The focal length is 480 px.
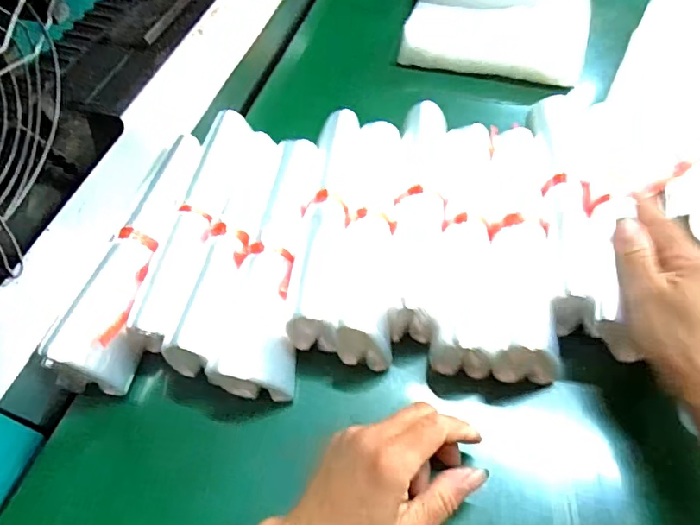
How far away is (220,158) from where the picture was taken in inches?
15.88

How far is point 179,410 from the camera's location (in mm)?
374

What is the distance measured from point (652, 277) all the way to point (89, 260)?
1.300ft

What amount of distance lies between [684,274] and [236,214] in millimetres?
307

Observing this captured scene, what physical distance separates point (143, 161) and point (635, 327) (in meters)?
0.39

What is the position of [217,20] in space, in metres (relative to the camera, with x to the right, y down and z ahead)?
(-0.132, -0.243, 0.485)

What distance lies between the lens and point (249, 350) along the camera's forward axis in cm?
33.0

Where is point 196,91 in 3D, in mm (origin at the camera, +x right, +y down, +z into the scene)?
(-146, -163, 461)

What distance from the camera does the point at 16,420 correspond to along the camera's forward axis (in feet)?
1.07

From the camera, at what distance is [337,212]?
376 mm

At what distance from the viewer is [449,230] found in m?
0.37

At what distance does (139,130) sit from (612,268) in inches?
15.10

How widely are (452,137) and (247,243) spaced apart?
0.20 meters

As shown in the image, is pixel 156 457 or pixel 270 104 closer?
pixel 156 457

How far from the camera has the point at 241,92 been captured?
512 mm

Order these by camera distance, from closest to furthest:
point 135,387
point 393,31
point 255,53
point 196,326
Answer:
1. point 196,326
2. point 135,387
3. point 255,53
4. point 393,31

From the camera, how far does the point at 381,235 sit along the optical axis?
371 mm

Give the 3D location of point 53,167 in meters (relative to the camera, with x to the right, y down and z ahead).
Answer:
(-0.232, -0.074, 0.380)

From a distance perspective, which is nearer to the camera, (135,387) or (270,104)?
(135,387)

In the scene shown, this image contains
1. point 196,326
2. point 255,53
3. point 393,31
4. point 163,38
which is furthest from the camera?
point 393,31

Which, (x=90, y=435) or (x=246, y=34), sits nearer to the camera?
(x=90, y=435)

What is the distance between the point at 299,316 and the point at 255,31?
0.34 m

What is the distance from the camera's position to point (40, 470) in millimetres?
327
